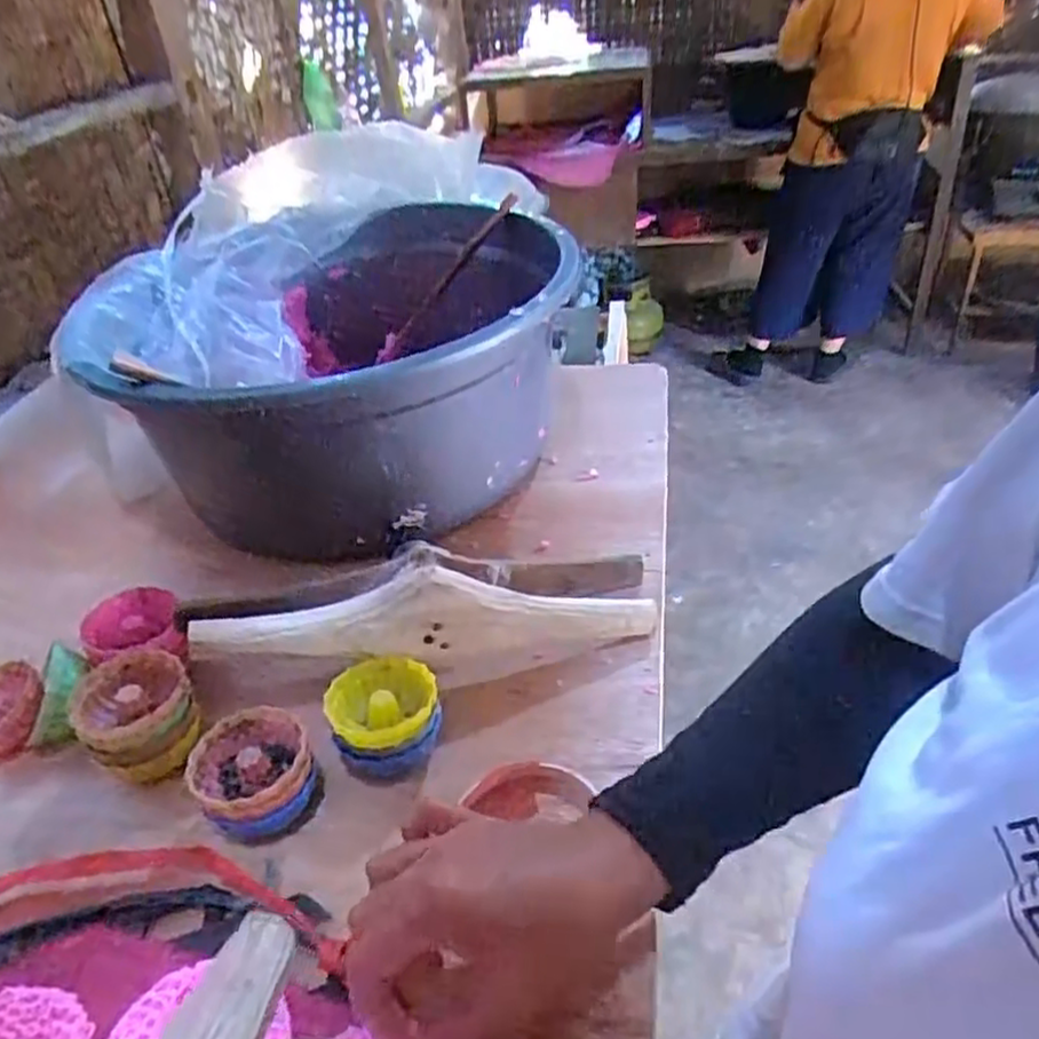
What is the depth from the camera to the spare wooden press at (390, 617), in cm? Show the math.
Edge pixels: (181, 608), (656, 623)
Real size across the line of sight ≈ 30.9 cm
Size in pixels = √((656 - 181)² + (623 - 608)²) = 475 px
Focal length ≈ 790 px
Distance = focal length × real size / size in pixels = 790 × 30.9 / 475 = 51.4 cm
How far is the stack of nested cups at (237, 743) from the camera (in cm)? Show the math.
Edge pixels: (186, 765), (313, 764)
Real size across the line of sight ≈ 7.0 cm
Size in pixels = √((313 - 186)² + (765 - 764)²) = 127 px
Distance = focal length × real size / size in pixels = 790 × 7.0 / 127 = 43.5 cm
